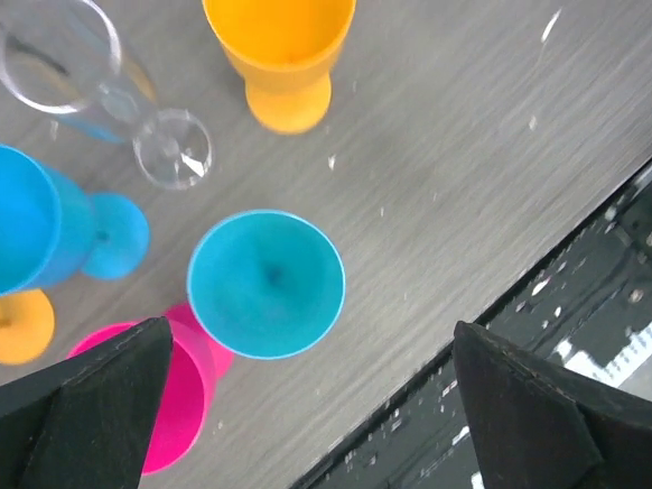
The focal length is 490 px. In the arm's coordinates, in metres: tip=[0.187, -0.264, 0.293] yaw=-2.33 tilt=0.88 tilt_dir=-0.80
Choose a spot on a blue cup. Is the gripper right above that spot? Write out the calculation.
Blue cup: at (3, 227)
Where the gripper would land: (300, 297)
Offset right in the image ≈ -0.200 m
Offset up in the image ≈ 0.048 m
Image right, in the arm's axes = (cos(yaw), sin(yaw)) = (cos(-2.33), sin(-2.33)) = (-0.688, -0.725)
Image up, in the arm's axes = (-sin(yaw), cos(yaw)) = (0.725, -0.688)
Move = offset right × image right + offset up × image up = -0.200 × (-0.688, -0.725) + 0.048 × (0.725, -0.688) = (0.172, 0.112) m
New position = tip + move = (0.187, -0.264) + (0.172, 0.112) = (0.359, -0.152) m
Length of the move = √(0.172² + 0.112²) = 0.205 m
Lined up (within 0.02 m)? 0.205 ≥ 0.02, so no
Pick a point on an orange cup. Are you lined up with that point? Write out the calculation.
Orange cup: at (281, 36)
Where the gripper would land: (300, 297)
Offset right in the image ≈ -0.013 m
Offset up in the image ≈ 0.189 m
Image right, in the arm's axes = (cos(yaw), sin(yaw)) = (cos(-2.33), sin(-2.33)) = (-0.688, -0.725)
Image up, in the arm's axes = (-sin(yaw), cos(yaw)) = (0.725, -0.688)
Move = offset right × image right + offset up × image up = -0.013 × (-0.688, -0.725) + 0.189 × (0.725, -0.688) = (0.146, -0.121) m
New position = tip + move = (0.187, -0.264) + (0.146, -0.121) = (0.333, -0.385) m
Length of the move = √(0.146² + (-0.121)²) = 0.190 m
Lined up (within 0.02 m)? 0.190 ≥ 0.02, so no
